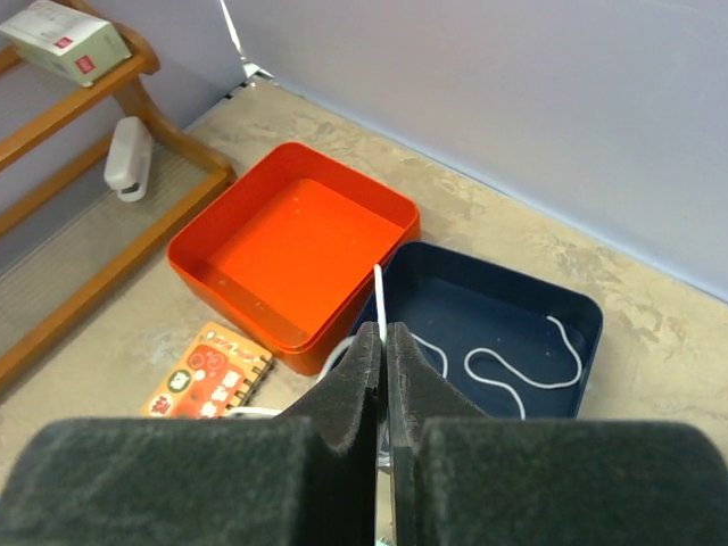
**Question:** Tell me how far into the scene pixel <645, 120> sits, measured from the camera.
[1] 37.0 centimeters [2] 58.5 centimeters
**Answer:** 1

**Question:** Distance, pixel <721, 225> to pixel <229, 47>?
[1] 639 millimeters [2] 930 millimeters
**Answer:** 1

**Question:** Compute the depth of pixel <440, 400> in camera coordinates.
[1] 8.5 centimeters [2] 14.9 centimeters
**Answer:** 1

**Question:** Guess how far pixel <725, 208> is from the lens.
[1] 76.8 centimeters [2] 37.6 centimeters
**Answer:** 2

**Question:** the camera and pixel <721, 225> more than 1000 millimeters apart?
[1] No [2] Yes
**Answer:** 1

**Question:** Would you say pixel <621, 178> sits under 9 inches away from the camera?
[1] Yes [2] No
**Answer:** 2

